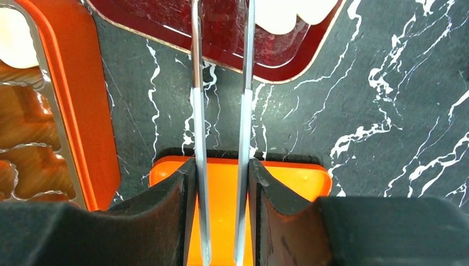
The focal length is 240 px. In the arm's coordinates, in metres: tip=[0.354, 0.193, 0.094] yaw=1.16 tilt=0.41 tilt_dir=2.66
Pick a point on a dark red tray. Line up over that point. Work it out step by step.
Dark red tray: pixel (157, 19)
Where the gripper would land: (222, 115)
Error right in the picture ≈ -0.047 m
Error up in the picture ≈ 0.080 m
Picture right, in the arm's axes = (cos(yaw), sin(yaw)) = (cos(1.16), sin(1.16)) = (0.399, 0.917)
Picture up, in the arm's axes = (-sin(yaw), cos(yaw)) = (-0.917, 0.399)
Move = error right × picture right + error up × picture up = -0.047 × (0.399, 0.917) + 0.080 × (-0.917, 0.399) = (-0.092, -0.011) m
New position = tip + move = (0.354, 0.193) + (-0.092, -0.011) = (0.262, 0.182) m
Length of the move = √((-0.092)² + (-0.011)²) = 0.093 m
Already lined up (within 0.02 m)? 0.093 ≥ 0.02, so no
